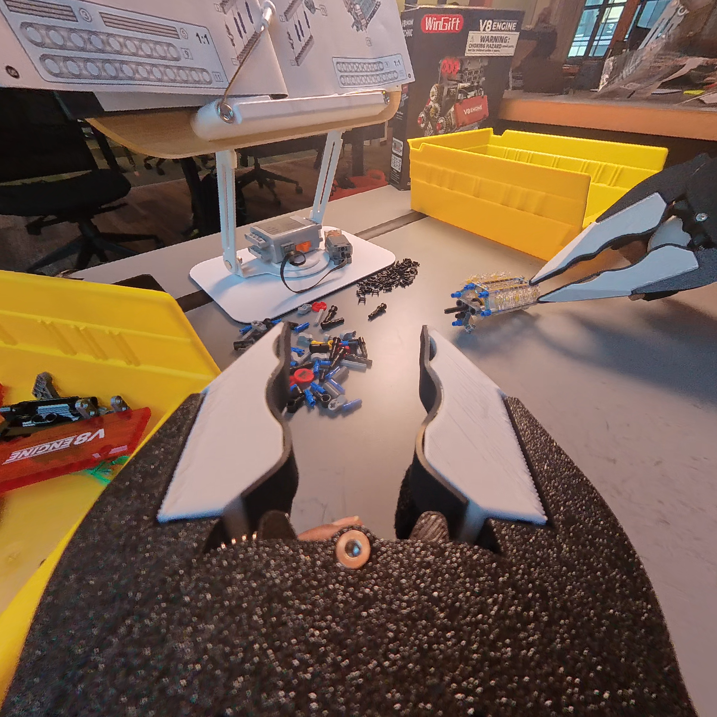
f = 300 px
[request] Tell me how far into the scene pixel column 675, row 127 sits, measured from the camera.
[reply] 45.0 cm
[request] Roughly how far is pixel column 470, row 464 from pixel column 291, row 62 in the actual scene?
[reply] 31.3 cm
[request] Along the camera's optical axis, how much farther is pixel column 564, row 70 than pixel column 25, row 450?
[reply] 54.8 cm
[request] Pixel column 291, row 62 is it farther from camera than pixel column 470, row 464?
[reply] Yes
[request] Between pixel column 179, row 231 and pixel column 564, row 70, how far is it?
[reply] 232.8 cm
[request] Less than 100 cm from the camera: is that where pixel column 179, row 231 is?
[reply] No
